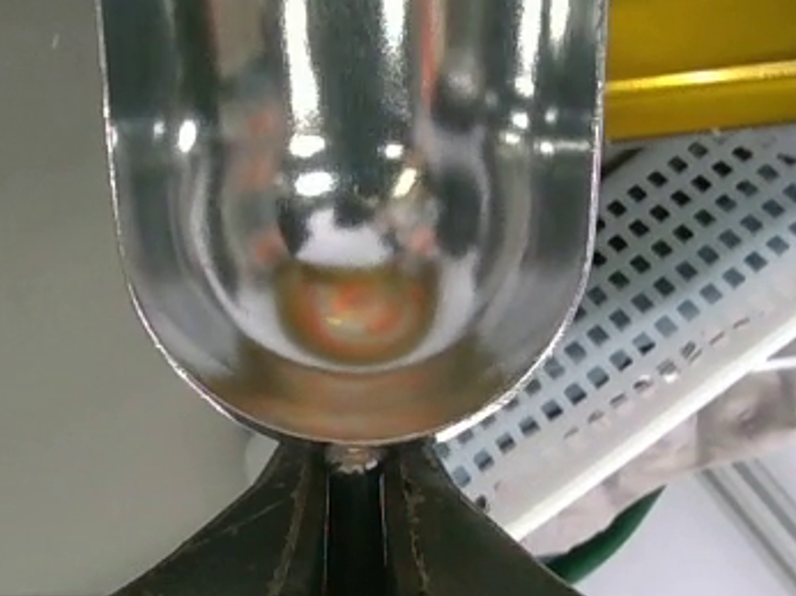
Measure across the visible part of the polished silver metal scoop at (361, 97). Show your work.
Actual size ~ 6.8 cm
Endpoints: (106, 97), (601, 97)
Size in pixels = 601 - 106 = 495 px
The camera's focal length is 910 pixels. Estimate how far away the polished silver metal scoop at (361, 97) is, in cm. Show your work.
Distance from the camera = focal length * actual size / size in pixels = 910 * 6.8 / 495 = 12.5 cm
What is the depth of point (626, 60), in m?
0.18
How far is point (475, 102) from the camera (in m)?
0.12
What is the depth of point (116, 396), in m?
0.30
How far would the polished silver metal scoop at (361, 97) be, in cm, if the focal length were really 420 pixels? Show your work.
Distance from the camera = focal length * actual size / size in pixels = 420 * 6.8 / 495 = 5.8 cm
